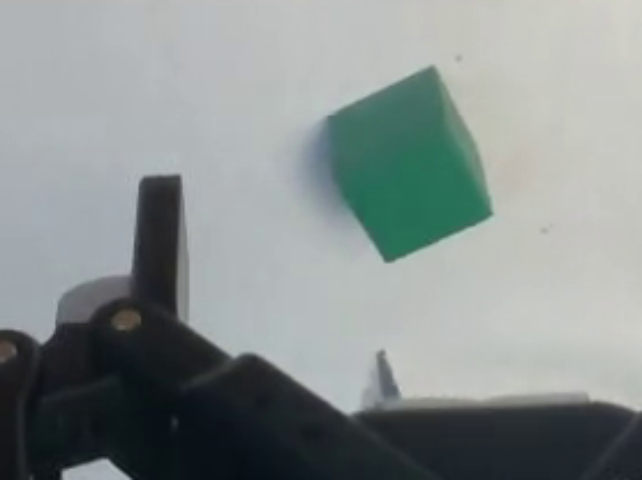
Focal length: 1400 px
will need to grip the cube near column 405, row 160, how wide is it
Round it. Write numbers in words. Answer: Six centimetres.
